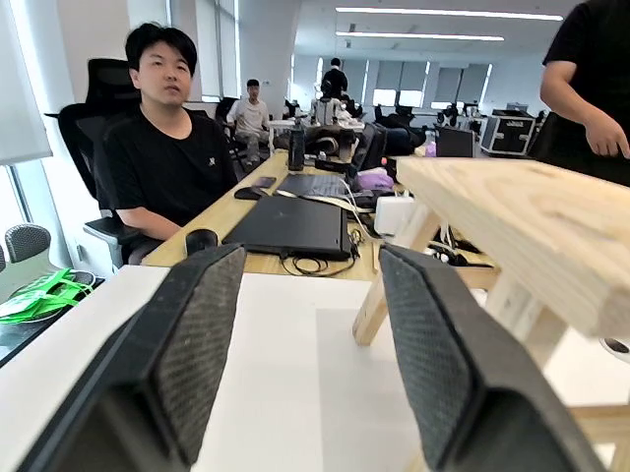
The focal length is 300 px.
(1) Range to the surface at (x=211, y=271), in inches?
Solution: 2.9
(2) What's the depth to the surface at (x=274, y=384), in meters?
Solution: 0.312
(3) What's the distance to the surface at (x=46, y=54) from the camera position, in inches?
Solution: 43.2
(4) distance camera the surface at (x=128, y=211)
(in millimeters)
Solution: 946
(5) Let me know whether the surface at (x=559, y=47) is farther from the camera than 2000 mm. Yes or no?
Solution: No.
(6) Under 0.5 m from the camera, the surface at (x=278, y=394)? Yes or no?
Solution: Yes.
